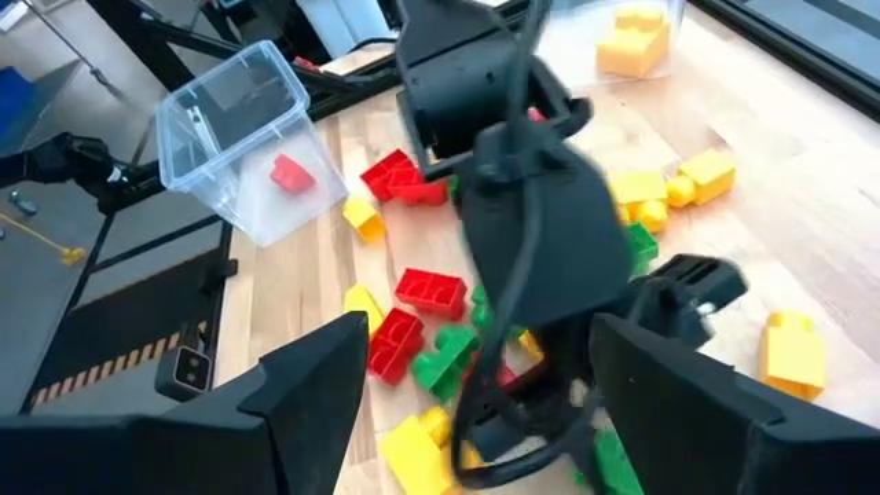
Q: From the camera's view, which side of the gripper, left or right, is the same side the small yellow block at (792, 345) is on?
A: right
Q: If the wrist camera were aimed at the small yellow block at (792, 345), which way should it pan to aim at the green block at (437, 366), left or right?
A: left
